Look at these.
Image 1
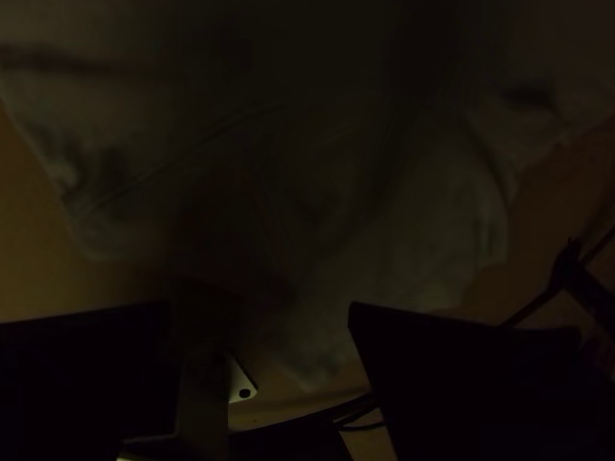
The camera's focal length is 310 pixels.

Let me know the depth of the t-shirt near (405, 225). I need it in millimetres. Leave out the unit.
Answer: 151
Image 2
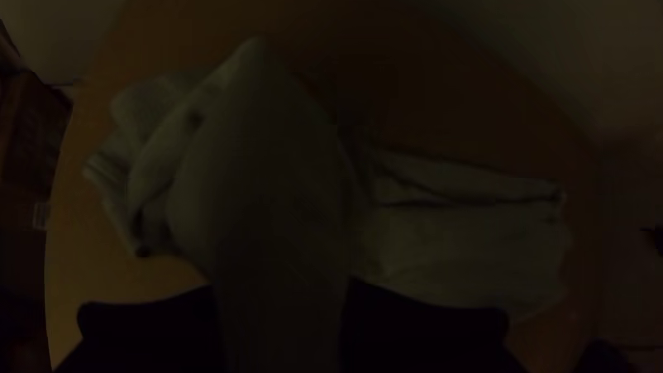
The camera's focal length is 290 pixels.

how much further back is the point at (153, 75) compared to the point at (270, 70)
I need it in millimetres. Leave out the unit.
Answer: 75
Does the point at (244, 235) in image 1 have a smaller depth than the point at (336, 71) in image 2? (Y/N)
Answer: Y
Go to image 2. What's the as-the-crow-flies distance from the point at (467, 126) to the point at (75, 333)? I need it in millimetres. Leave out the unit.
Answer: 459
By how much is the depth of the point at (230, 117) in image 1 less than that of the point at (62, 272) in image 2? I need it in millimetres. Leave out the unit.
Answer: 31
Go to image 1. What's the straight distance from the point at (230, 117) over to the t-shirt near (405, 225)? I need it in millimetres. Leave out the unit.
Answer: 96
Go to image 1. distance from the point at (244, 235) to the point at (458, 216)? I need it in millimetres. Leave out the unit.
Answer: 113
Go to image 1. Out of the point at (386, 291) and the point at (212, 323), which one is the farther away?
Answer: point at (386, 291)
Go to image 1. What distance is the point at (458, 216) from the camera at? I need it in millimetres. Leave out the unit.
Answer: 157
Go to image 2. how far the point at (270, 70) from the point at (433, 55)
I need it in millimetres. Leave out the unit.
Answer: 285
